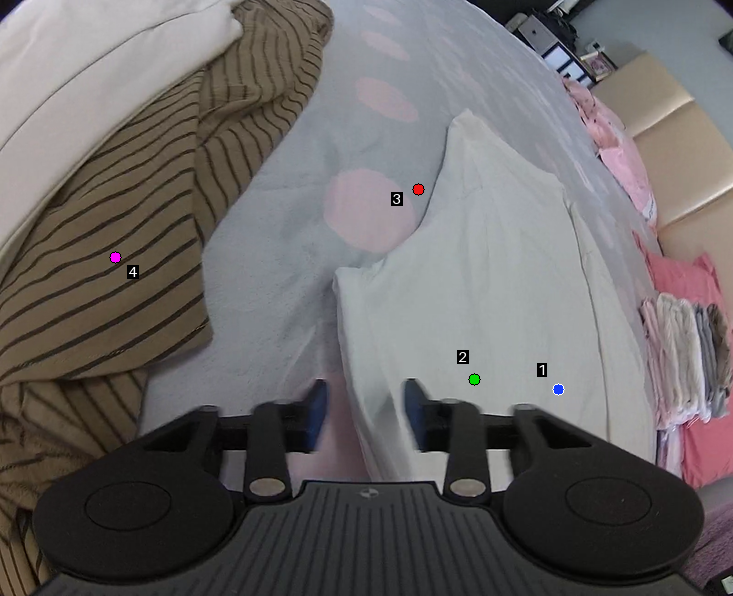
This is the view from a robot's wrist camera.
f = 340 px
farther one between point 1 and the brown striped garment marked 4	point 1
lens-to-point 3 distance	28.2 cm
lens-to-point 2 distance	24.3 cm
